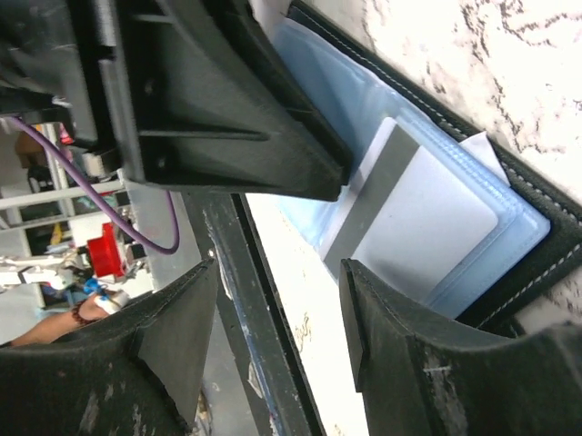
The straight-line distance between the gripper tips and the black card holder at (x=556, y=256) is 95 millimeters.
